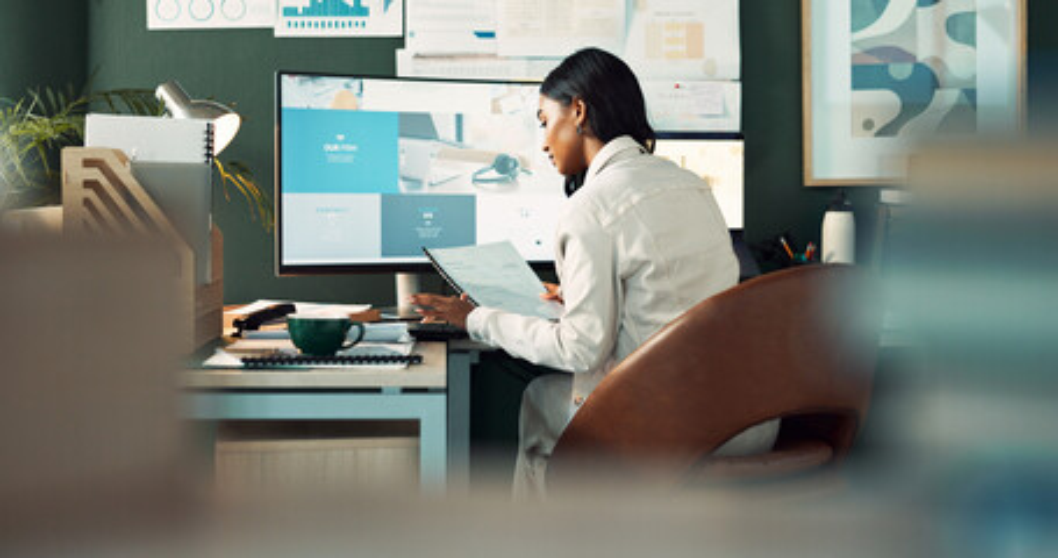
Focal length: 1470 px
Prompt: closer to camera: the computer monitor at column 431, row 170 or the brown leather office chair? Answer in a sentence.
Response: Of the computer monitor at column 431, row 170 and the brown leather office chair, the camera is closer to the brown leather office chair.

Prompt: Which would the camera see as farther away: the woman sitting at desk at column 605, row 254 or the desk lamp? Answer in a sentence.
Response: Between the woman sitting at desk at column 605, row 254 and the desk lamp, the one lying at greater depth is the desk lamp.

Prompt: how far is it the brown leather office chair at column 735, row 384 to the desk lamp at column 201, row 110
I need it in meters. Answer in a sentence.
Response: The 3D distance between the brown leather office chair at column 735, row 384 and the desk lamp at column 201, row 110 comes to 1.38 meters.

